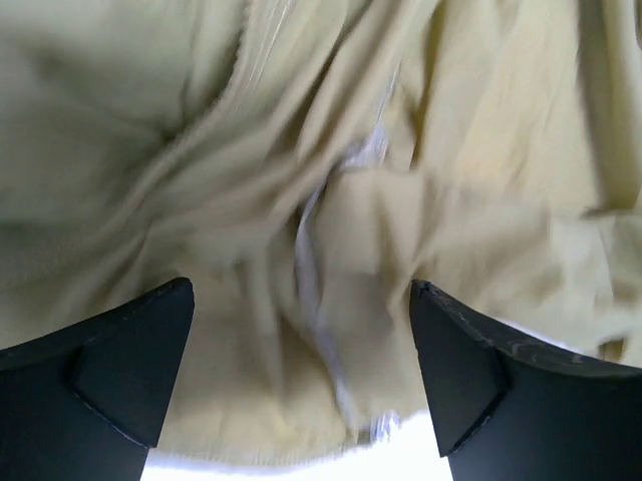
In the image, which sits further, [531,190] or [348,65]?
[531,190]

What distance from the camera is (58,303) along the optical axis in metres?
0.129

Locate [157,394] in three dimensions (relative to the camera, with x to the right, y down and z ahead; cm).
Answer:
(-4.7, 4.5, 11.8)

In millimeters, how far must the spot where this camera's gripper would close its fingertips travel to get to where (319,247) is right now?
18

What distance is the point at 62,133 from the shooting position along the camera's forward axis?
124 millimetres

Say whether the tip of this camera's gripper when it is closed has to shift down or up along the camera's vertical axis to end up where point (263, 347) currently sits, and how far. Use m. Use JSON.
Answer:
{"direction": "down", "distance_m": 0.024}

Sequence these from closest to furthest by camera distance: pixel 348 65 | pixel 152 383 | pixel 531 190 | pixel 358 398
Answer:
pixel 152 383 → pixel 348 65 → pixel 358 398 → pixel 531 190

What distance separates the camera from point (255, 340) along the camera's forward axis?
0.156 metres

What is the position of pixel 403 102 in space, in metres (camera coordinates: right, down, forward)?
(0.037, -0.057, 0.159)

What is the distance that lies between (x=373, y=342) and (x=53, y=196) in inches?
4.96

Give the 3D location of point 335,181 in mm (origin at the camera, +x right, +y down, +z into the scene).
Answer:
(8, -23, 147)

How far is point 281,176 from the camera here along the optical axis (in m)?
0.145

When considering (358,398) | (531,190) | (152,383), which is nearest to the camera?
(152,383)

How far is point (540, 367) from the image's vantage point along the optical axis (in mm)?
67

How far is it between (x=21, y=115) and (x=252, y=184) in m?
0.073

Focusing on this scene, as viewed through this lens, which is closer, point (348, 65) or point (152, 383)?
point (152, 383)

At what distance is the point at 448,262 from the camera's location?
16.6cm

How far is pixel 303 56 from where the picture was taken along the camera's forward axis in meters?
0.140

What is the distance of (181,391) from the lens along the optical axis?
0.154 metres

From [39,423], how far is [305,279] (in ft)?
0.321

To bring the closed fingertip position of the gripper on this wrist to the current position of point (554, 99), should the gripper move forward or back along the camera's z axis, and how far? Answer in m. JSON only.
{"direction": "forward", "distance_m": 0.042}

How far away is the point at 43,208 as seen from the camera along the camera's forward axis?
0.126m

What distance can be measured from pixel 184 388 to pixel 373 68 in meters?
0.142

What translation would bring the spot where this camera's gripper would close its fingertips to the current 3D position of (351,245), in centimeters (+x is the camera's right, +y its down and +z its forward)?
(2.0, -1.7, 0.2)

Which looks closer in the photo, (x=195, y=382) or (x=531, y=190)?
(x=195, y=382)

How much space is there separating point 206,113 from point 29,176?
5.9cm

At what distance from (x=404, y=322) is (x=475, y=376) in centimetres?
7.3
